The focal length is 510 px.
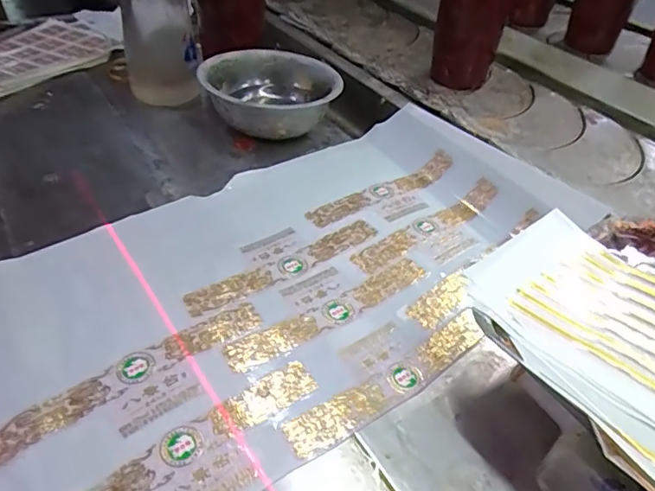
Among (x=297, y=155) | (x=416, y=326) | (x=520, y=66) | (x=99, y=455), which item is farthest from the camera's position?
(x=520, y=66)

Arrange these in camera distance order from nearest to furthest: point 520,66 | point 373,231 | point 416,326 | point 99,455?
point 99,455 → point 416,326 → point 373,231 → point 520,66

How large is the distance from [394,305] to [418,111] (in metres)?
0.28

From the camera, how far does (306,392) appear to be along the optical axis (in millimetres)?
345

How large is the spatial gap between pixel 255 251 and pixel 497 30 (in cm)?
44.2

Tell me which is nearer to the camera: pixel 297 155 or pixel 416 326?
pixel 416 326

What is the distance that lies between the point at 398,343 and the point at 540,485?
129 millimetres

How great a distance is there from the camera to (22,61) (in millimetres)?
593

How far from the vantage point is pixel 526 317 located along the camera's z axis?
326 mm

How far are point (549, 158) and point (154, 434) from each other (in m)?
0.48

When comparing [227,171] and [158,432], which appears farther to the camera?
[227,171]

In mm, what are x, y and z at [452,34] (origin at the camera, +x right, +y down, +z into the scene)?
(160, -271, 649)

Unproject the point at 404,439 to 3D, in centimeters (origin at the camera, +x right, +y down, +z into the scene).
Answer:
(5.0, 12.5, 32.7)

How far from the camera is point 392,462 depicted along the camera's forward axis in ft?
1.03

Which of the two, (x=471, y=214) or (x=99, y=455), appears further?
(x=471, y=214)

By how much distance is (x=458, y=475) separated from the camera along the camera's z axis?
12.27 inches

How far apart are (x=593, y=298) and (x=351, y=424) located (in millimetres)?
183

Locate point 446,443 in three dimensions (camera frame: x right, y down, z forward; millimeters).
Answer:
(77, 128, 328)

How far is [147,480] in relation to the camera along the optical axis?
293 mm

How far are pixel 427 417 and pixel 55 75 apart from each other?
1.955ft

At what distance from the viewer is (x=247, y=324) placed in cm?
38.1

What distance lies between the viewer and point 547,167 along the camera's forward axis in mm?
535

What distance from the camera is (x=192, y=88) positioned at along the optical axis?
624 mm
